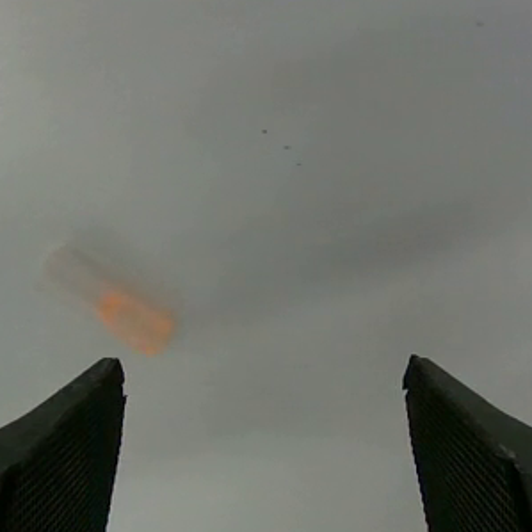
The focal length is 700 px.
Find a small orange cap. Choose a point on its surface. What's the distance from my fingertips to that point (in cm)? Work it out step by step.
Where the fingertips would meet: pixel (261, 385), depth ≈ 14.9 cm
Small orange cap: pixel (114, 303), depth ≈ 20.3 cm
Ahead = object depth - fingertip depth = 20.3 - 14.9 = 5.4 cm
Right of the fingertips ≈ -4.3 cm
Down from the fingertips ≈ -1.6 cm
Straight-line distance = √(ahead² + right² + down²) = √(5.4² + (-4.3)² + (-1.6)²) = 7.1 cm
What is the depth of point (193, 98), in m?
0.178
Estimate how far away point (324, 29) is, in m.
0.176
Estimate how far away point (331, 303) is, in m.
0.218
